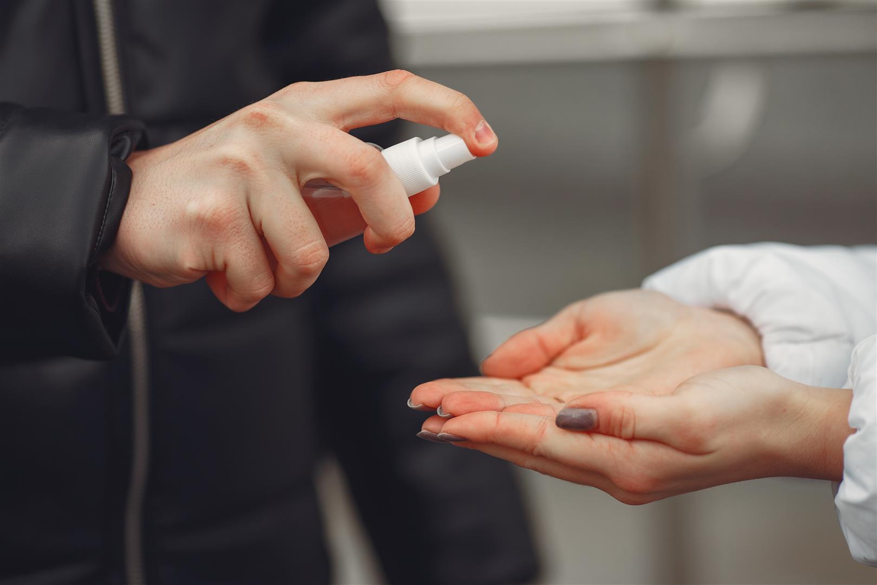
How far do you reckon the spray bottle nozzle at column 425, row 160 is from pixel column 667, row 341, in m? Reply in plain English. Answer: approx 0.206m
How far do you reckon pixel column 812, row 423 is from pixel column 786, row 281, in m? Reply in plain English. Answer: approx 0.102m
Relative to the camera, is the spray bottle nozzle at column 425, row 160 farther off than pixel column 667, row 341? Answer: no
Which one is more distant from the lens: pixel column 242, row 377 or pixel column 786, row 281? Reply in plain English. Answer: Pixel column 242, row 377 is more distant.
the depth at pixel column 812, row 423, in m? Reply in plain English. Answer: Roughly 0.523m.
